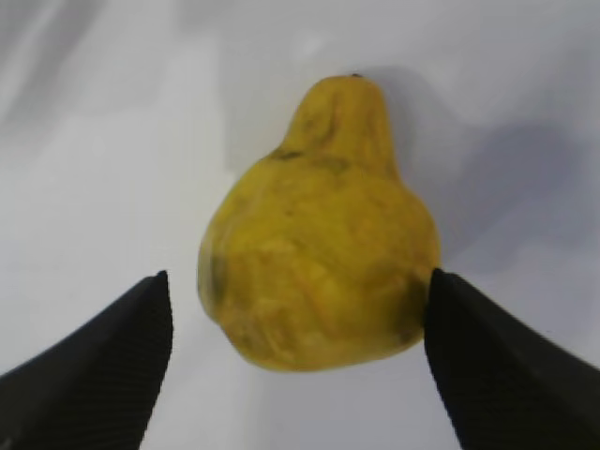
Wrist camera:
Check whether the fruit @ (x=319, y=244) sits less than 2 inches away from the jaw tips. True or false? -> true
